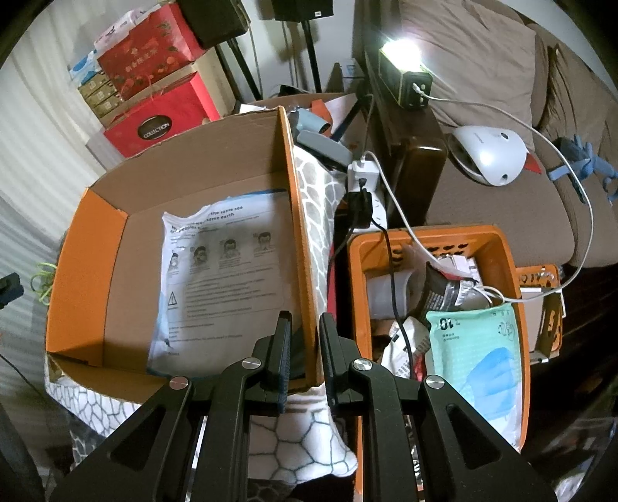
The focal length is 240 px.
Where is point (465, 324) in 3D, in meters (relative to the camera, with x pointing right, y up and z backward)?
(0.181, -0.076, -0.214)

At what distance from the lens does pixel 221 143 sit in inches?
9.22

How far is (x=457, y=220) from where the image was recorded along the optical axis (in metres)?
0.403

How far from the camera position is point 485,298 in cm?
23.7

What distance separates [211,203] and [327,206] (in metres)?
0.146

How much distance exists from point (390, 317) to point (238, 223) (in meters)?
0.207

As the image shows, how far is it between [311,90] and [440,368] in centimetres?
109.0

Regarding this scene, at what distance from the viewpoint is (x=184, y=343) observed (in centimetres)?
19.5

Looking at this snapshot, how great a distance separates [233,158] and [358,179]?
0.245 metres

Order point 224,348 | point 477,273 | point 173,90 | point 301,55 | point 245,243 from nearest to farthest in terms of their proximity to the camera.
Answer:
point 224,348, point 245,243, point 477,273, point 173,90, point 301,55

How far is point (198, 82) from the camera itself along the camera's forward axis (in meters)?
0.440

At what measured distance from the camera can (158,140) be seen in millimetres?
533

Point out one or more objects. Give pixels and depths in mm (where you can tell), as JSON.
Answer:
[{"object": "brown sofa", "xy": [483, 62]}, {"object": "white plastic packet", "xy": [216, 278], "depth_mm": 218}, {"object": "orange plastic basket", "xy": [514, 294]}, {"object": "bright small lamp", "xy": [402, 66], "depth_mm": 282}]

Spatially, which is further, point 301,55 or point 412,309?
point 301,55

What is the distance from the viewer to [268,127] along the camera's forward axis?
0.223 meters

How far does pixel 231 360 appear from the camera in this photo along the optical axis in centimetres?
18.5

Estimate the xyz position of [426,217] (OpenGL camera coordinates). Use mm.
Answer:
(241, 77, -417)

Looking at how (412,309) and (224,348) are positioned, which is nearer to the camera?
(224,348)
